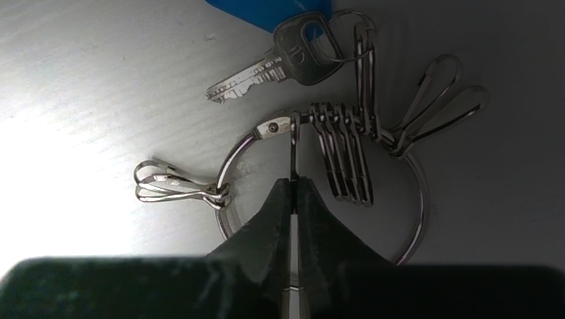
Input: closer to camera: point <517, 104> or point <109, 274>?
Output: Point <109, 274>.
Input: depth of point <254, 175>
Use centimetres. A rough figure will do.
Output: Its depth is about 16 centimetres.
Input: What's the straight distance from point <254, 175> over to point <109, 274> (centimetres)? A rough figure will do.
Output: About 13 centimetres apart.
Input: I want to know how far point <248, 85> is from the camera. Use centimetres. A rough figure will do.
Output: I'd estimate 15 centimetres.
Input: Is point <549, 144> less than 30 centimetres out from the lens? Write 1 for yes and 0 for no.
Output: 1
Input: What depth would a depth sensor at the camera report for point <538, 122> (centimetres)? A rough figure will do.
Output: About 14 centimetres.
